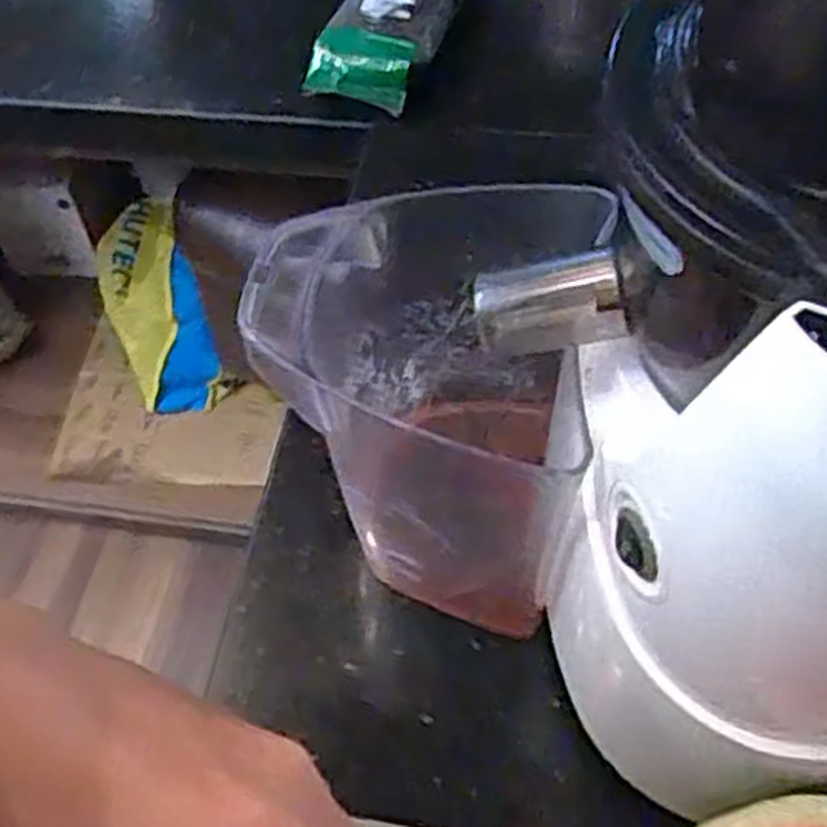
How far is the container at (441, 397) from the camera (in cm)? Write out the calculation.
Endpoints: (495, 185), (495, 634)
Actual size ≈ 20.0 cm
Size in the image = 634 - 185 = 449 px
Focal length ≈ 980 px
Distance from the camera = focal length × actual size / size in the image = 980 × 20.0 / 449 = 43.7 cm
